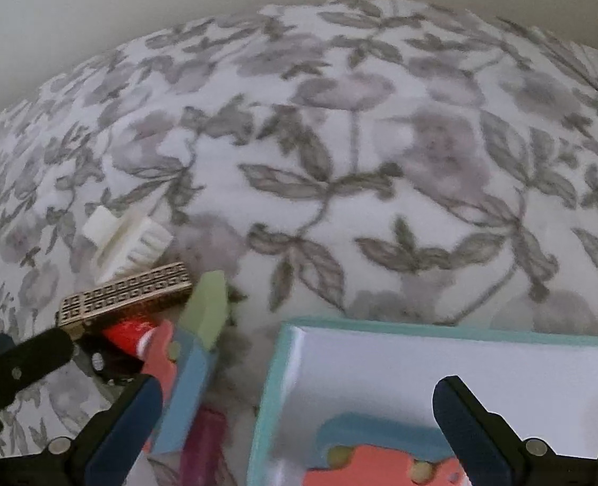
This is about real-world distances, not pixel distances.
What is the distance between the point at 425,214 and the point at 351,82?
115 millimetres

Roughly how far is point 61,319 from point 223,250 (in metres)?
0.103

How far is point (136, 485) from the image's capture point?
142 mm

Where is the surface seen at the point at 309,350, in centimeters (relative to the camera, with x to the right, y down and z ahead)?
(0.5, 5.2, 15.3)

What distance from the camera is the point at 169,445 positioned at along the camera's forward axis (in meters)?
0.127

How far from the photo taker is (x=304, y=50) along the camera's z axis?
0.239m

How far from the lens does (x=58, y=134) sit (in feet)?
0.958

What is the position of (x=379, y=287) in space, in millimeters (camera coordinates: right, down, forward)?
(41, 22, 160)

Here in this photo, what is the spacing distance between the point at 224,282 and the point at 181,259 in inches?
1.65

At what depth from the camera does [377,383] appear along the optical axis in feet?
0.462

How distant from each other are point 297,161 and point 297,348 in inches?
4.25

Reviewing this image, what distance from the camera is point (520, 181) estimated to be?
163 mm

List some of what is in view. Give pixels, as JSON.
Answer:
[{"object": "box", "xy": [502, 348]}]

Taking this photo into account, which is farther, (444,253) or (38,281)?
(38,281)

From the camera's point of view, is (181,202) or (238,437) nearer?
(238,437)

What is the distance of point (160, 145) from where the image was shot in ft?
0.717

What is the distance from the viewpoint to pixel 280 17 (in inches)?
10.57
